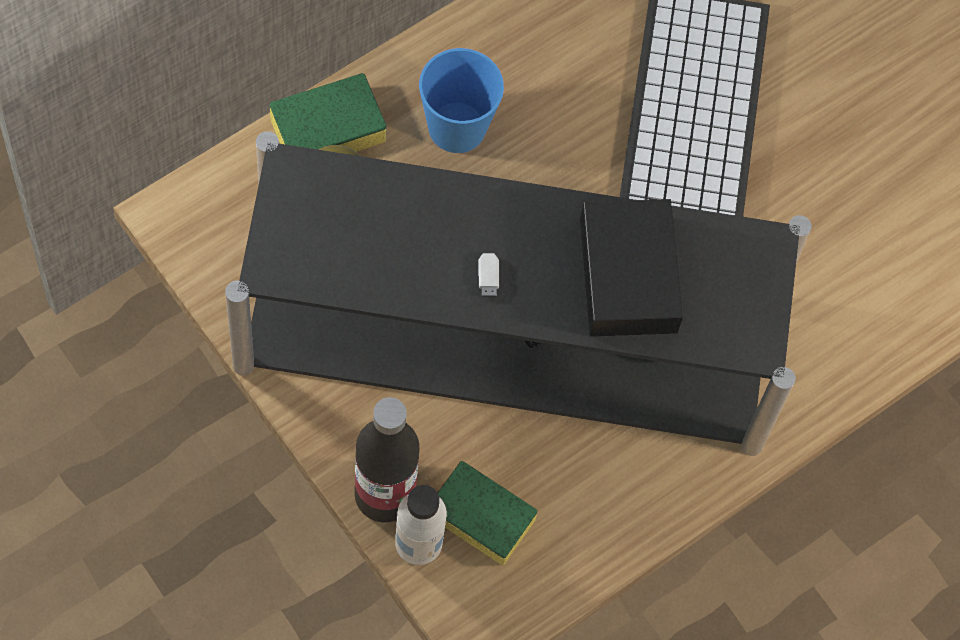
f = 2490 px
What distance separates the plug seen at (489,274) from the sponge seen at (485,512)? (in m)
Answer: 0.25 m
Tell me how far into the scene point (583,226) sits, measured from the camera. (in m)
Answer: 2.36 m
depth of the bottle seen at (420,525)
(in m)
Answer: 2.34 m
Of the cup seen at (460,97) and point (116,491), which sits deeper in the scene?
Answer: point (116,491)
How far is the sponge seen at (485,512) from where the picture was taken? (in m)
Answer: 2.44 m
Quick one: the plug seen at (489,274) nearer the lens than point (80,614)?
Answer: yes
